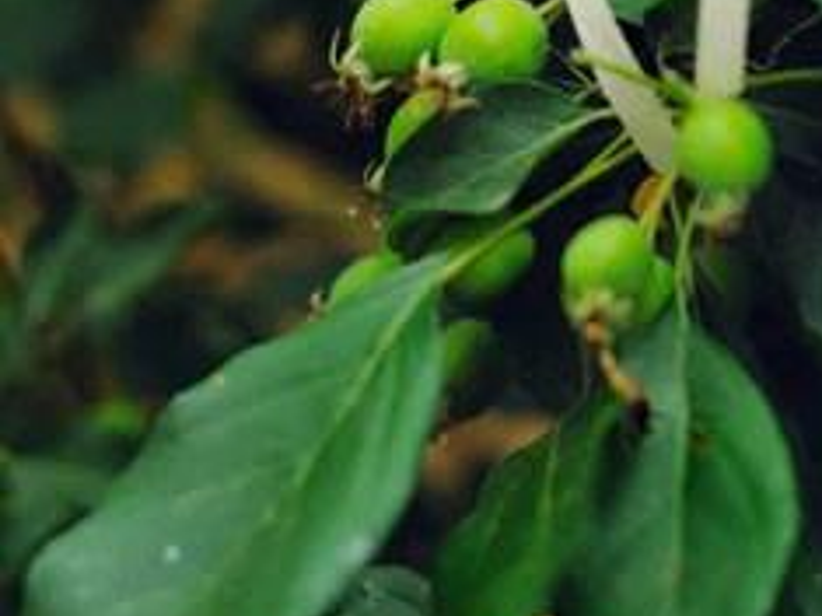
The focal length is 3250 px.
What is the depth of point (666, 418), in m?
0.54
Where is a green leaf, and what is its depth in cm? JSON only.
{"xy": [683, 533], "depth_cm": 52.4}
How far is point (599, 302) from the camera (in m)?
0.53
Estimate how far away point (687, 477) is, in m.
0.53
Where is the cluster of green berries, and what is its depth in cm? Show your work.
Location: (445, 36)
Opposite edges: (351, 33), (547, 40)
Apparent size = √((547 - 351)² + (40 - 33)²) = 196 px
True size ≈ 3.5 cm
Depth = focal length × true size / apparent size = 3250 × 3.5 / 196 = 58.0 cm
